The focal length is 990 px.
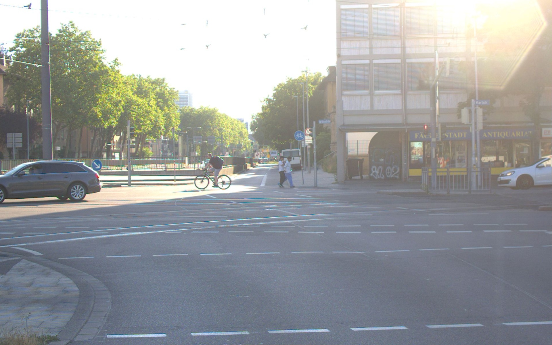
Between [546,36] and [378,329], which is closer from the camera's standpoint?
[378,329]

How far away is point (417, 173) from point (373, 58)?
685cm

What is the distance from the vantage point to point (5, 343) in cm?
754

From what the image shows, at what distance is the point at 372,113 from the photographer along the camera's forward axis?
2176 inches

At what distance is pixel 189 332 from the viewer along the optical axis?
8447 mm

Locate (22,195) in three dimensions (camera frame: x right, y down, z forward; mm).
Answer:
(-8802, 910, 34447)

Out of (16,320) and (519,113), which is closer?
(16,320)

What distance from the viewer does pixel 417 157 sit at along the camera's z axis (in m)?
55.0

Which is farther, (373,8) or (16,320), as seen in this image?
(373,8)

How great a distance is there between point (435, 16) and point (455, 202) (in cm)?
2719

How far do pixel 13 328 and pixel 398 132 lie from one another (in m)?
52.1

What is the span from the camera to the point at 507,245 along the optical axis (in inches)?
641

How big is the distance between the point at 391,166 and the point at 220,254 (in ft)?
144

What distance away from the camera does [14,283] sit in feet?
38.3

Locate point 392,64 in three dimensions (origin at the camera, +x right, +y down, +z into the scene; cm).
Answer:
(660, -581, 5502)

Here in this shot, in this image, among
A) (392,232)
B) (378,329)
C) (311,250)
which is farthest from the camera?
(392,232)

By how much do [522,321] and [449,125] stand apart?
41.6 meters

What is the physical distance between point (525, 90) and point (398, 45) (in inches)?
319

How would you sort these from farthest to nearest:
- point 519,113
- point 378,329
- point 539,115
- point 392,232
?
point 519,113 → point 539,115 → point 392,232 → point 378,329

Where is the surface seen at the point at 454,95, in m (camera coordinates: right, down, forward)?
(10.06, -4.09, 54.79)

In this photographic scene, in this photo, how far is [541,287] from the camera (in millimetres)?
11385

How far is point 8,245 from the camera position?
1692 cm

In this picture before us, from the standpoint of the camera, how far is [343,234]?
1885cm
